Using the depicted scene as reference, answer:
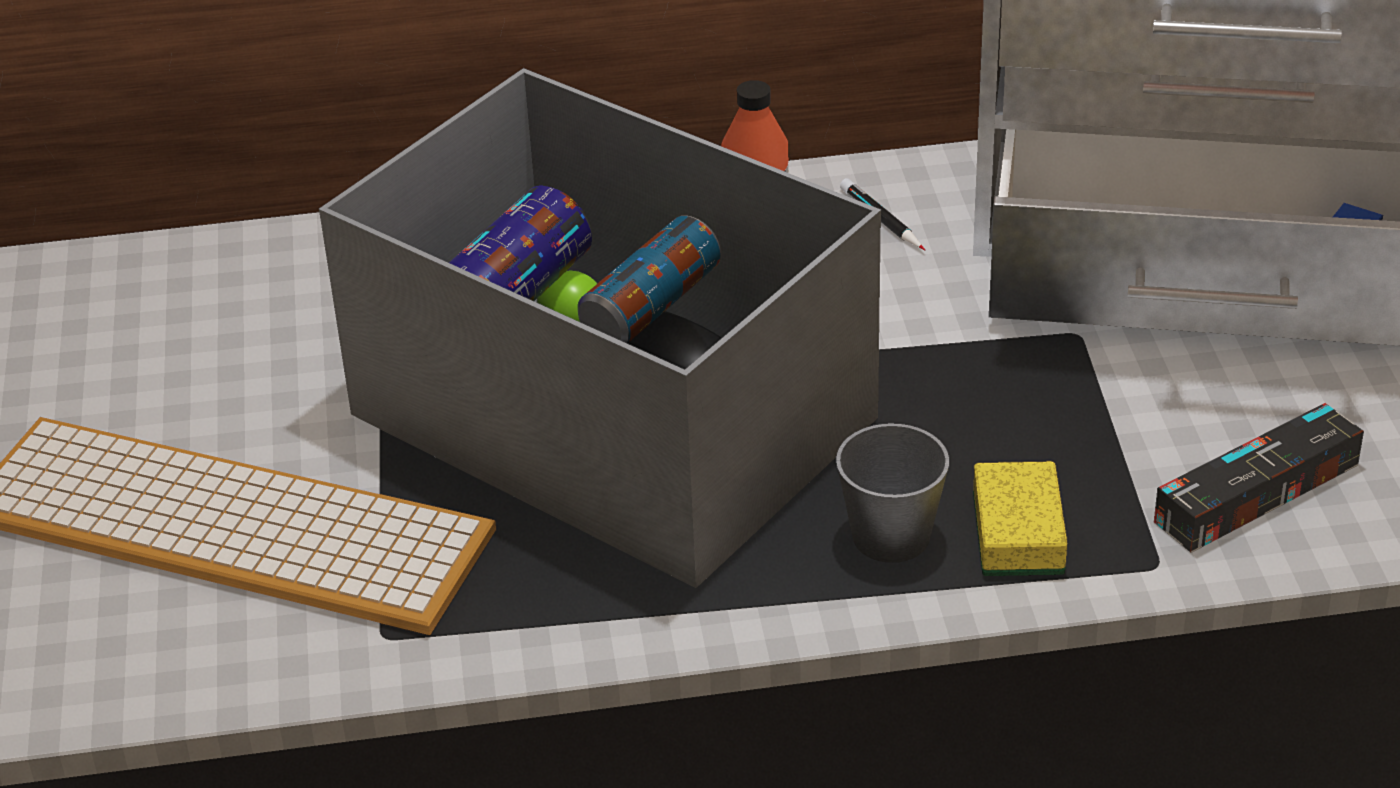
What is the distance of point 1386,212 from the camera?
7.739ft

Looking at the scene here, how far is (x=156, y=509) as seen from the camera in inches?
83.53

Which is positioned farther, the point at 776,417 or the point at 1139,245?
the point at 1139,245

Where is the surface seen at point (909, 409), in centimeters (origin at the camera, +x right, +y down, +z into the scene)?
(18.2, 1.3, 221.6)

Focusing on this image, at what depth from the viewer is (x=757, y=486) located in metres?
2.073

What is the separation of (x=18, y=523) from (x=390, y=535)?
31.4 centimetres

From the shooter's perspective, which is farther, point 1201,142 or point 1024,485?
point 1201,142

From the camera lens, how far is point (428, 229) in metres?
2.219

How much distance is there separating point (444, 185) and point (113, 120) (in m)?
0.507

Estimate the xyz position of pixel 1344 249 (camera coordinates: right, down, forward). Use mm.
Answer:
(551, -124, 2183)

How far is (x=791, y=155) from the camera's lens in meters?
2.699

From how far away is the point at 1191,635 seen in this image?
289.0cm

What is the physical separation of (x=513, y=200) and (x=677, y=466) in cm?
42.8

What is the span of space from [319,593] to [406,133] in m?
0.713

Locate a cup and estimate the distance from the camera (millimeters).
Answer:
(892,489), 2101 millimeters

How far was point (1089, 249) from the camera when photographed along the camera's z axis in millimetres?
2224

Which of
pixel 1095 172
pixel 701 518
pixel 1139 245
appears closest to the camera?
pixel 701 518

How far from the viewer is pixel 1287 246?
7.184 ft

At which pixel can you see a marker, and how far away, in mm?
(886, 215), 2421 mm
